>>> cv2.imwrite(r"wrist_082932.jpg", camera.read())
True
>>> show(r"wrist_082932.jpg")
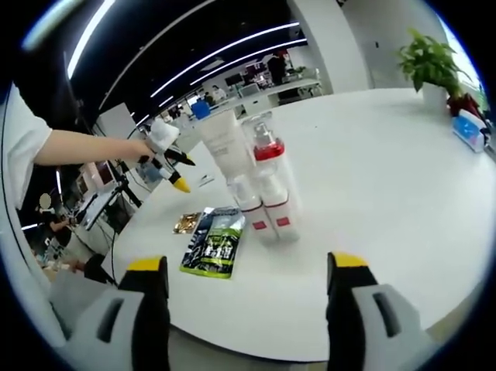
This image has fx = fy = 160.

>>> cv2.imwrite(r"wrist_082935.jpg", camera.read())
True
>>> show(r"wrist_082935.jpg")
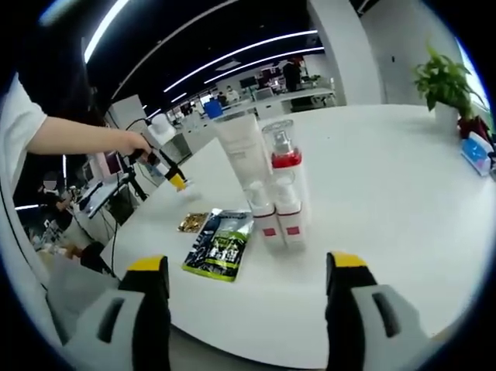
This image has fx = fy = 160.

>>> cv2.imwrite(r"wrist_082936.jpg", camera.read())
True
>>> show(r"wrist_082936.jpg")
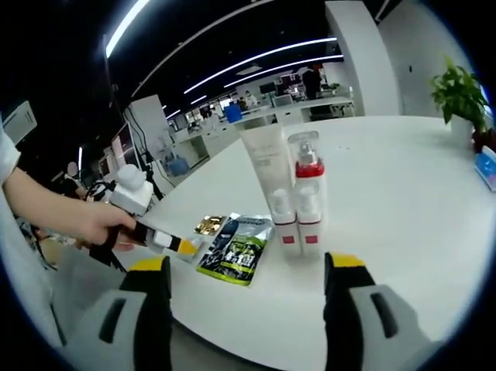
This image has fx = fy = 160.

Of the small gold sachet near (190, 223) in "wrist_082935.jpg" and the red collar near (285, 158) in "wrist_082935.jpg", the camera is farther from the small gold sachet.
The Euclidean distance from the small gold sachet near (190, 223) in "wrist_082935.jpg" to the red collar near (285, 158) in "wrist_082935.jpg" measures 10.9 inches.
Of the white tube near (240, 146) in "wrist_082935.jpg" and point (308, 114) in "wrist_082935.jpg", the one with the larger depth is point (308, 114) in "wrist_082935.jpg".
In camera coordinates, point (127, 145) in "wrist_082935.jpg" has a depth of 12.0 inches.
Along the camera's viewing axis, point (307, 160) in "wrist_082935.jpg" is 16.5 inches out.
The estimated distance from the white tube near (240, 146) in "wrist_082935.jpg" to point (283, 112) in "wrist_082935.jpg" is 89.6 inches.
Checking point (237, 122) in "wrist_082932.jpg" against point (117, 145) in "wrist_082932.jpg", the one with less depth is point (237, 122) in "wrist_082932.jpg".
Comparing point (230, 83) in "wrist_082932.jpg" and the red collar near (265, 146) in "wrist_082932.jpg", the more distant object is point (230, 83) in "wrist_082932.jpg".
